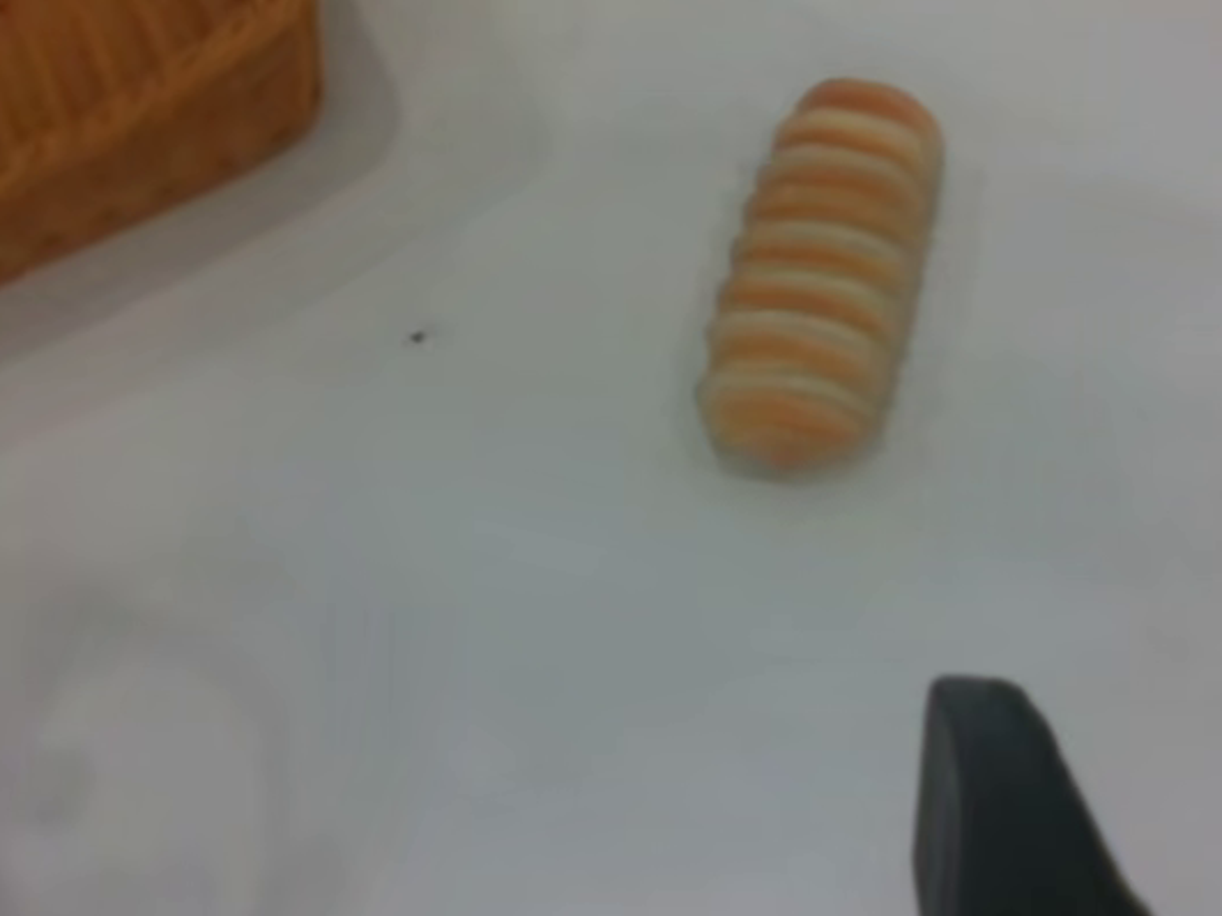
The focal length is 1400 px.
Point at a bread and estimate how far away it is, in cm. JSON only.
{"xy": [820, 279], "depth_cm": 45.3}
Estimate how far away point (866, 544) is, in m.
0.457
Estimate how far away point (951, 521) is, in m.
0.456
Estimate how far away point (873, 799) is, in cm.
42.2
